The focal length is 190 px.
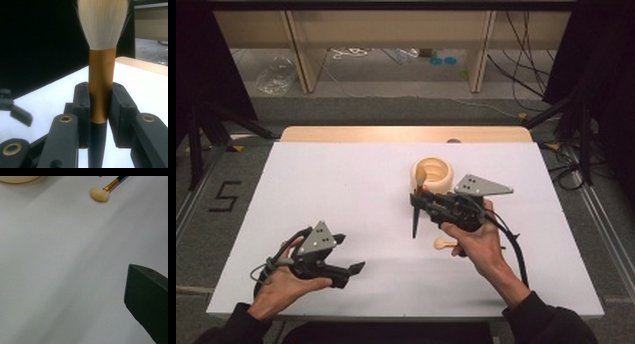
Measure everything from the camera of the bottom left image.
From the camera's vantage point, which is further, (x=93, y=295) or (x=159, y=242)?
(x=159, y=242)

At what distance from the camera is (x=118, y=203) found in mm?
281

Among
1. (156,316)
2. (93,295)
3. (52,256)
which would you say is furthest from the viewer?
(52,256)

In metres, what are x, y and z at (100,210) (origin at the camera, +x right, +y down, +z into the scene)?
(0.022, -0.068, 0.267)

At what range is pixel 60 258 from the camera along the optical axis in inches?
8.27

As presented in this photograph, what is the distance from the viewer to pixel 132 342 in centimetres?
17.0

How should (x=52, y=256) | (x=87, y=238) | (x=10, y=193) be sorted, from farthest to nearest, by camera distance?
(x=10, y=193) > (x=87, y=238) > (x=52, y=256)

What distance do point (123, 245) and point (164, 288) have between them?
0.509 feet

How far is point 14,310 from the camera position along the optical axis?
16.6 cm

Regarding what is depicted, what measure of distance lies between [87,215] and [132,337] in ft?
0.52

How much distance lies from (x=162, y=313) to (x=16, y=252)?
0.17 m

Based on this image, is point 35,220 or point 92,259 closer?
point 92,259

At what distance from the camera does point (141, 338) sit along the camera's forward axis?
17.4cm

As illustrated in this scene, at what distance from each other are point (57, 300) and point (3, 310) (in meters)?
0.05

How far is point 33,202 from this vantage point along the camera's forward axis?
25.9 cm

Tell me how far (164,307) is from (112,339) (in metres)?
0.10

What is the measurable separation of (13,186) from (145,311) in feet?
0.88

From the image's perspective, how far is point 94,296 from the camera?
19.0 centimetres

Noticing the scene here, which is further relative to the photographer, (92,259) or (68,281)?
(92,259)

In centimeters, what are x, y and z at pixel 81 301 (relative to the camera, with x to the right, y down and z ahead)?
(-0.3, 4.1, 18.4)

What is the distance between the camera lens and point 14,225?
9.04 inches

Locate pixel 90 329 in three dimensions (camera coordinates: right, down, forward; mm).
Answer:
(5, 62, 170)

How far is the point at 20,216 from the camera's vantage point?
240mm
